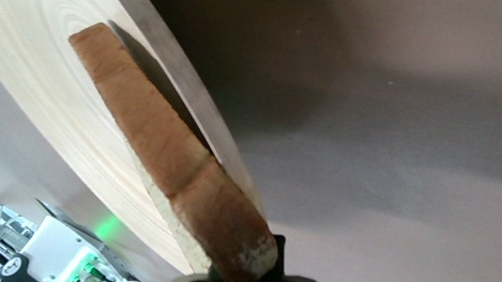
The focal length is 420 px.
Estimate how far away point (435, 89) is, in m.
0.159
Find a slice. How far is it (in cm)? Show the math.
Pixel: (178, 159)
Opposite edges: (147, 171), (195, 135)
Apparent span = sqrt((195 - 147)^2 + (171 - 135)^2) = 60 px
True span ≈ 1.8 cm
Distance from the camera = focal length * true span / apparent span = 420 * 1.8 / 60 = 12.6 cm
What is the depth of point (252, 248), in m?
0.122
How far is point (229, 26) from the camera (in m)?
0.196
